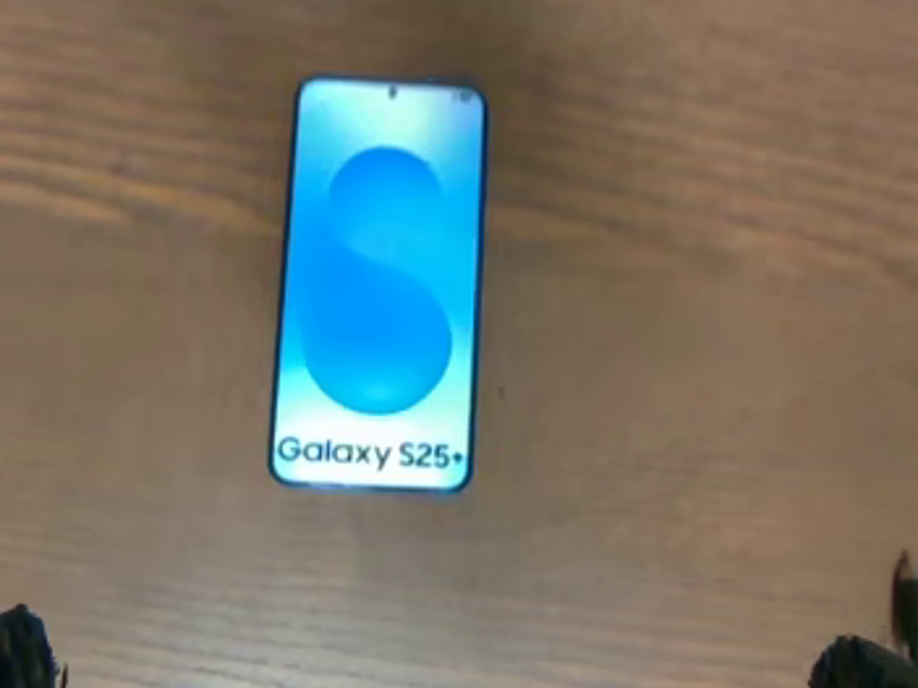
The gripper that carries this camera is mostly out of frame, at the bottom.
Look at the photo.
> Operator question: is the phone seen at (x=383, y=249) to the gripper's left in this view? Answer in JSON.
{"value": true}
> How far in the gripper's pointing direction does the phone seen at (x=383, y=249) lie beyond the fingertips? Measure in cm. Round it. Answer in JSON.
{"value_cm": 24}
